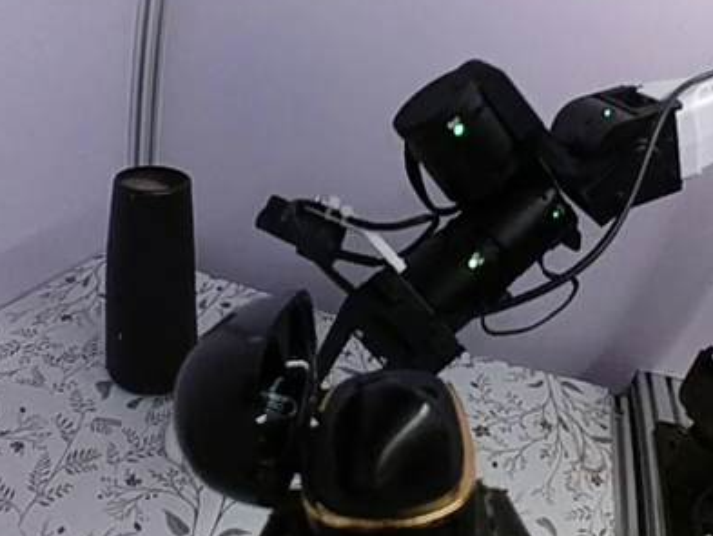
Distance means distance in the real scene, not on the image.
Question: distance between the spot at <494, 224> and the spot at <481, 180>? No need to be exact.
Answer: about 30 millimetres

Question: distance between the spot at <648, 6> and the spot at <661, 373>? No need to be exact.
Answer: about 465 millimetres

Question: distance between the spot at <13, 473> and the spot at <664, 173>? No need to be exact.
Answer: about 546 millimetres

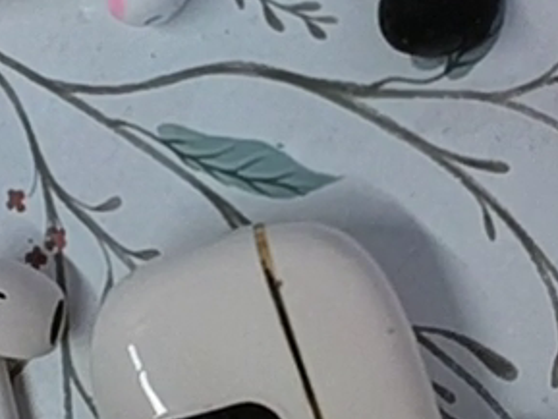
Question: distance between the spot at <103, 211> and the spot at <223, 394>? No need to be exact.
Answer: about 40 millimetres

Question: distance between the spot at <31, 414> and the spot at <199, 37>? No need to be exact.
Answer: about 69 millimetres

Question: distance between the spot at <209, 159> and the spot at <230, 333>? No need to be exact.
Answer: about 34 millimetres

